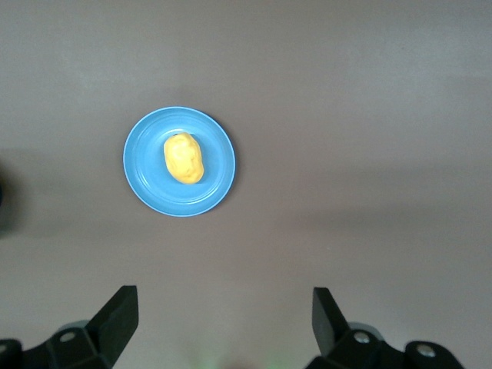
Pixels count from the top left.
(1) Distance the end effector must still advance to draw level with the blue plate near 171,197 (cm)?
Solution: 39.7 cm
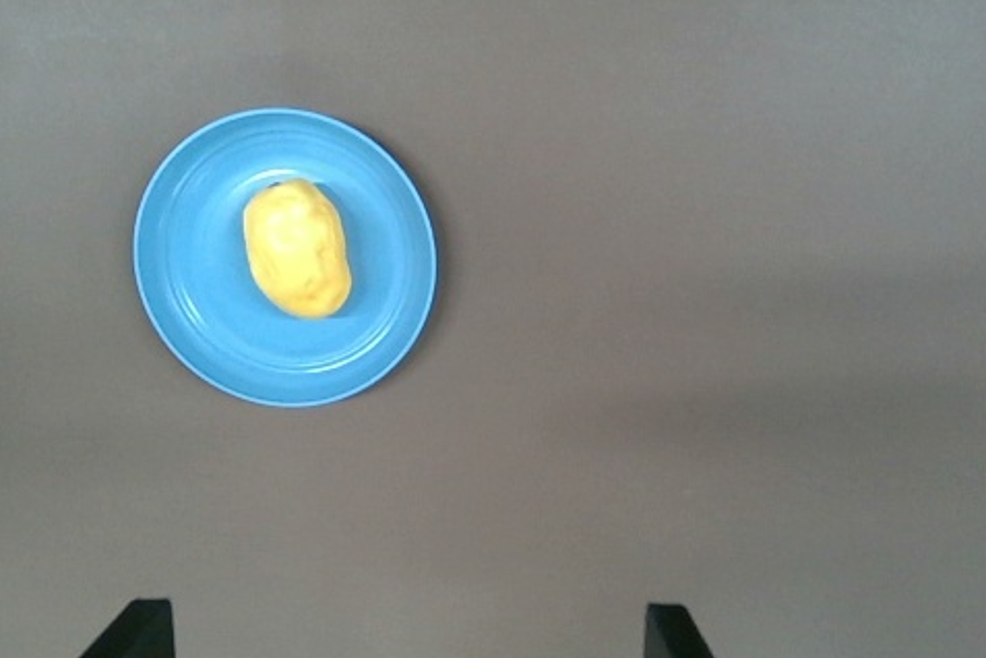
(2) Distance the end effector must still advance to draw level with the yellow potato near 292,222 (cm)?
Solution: 34.0 cm
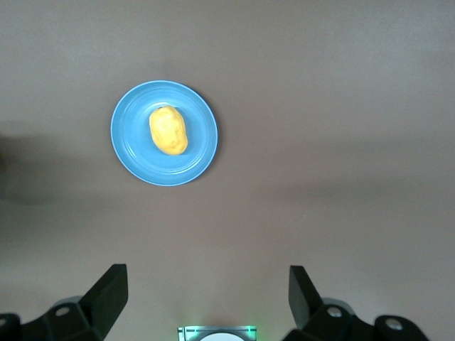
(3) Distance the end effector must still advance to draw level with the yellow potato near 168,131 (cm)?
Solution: 33.0 cm
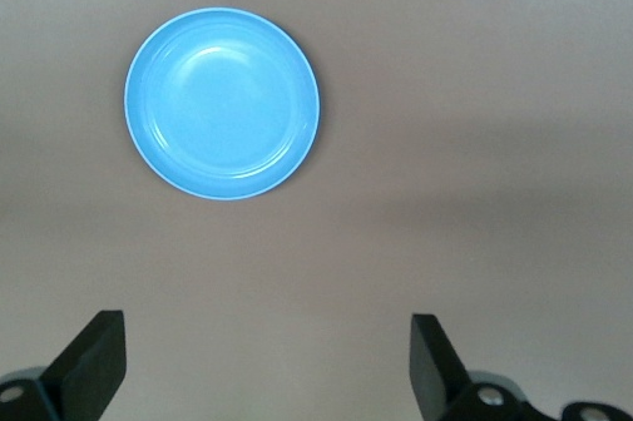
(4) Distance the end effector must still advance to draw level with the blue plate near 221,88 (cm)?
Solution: 35.4 cm
